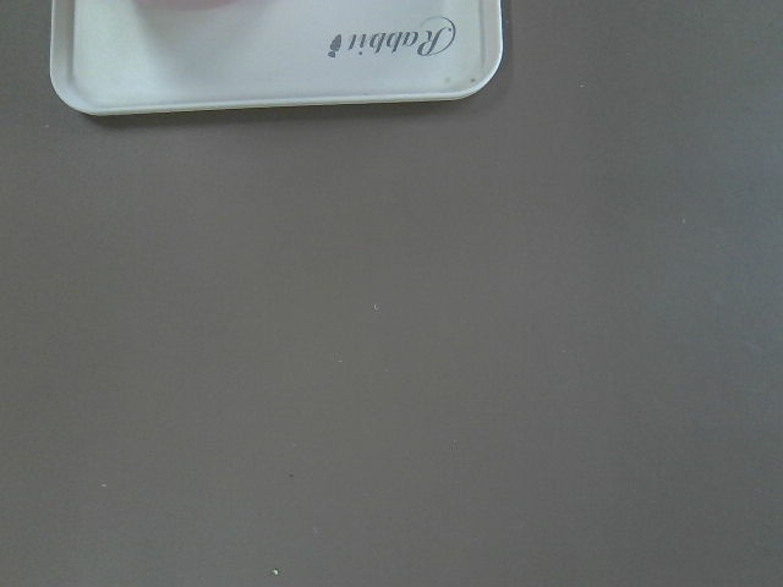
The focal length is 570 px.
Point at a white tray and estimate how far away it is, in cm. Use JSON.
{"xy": [126, 55], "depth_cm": 39.5}
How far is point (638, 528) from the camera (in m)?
0.357
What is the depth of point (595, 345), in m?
0.368
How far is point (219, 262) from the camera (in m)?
0.383
